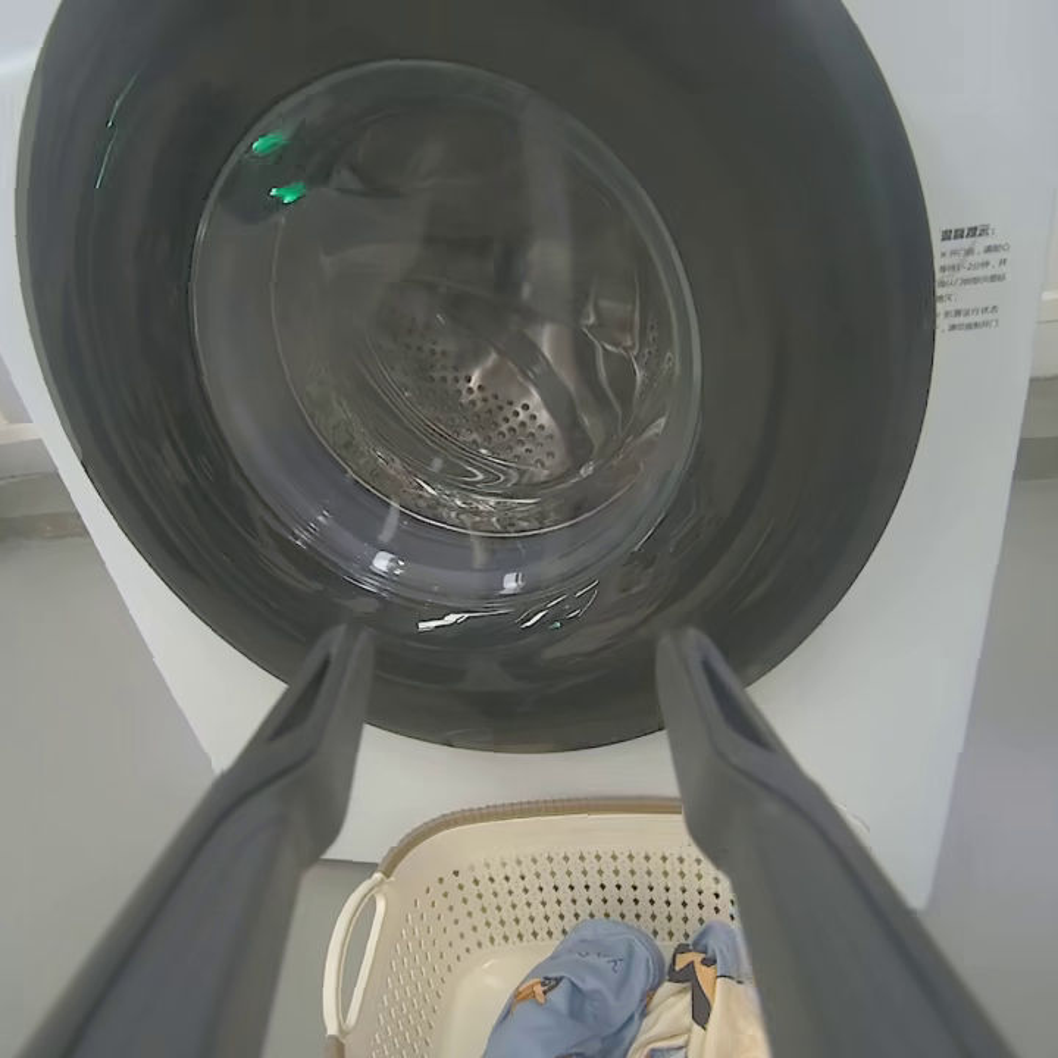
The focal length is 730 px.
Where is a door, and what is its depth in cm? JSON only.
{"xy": [819, 369], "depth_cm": 31.2}
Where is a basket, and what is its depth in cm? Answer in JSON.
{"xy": [495, 898], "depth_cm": 55.6}
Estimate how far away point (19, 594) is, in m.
1.33
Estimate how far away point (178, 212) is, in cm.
37.8
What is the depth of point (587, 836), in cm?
52.8
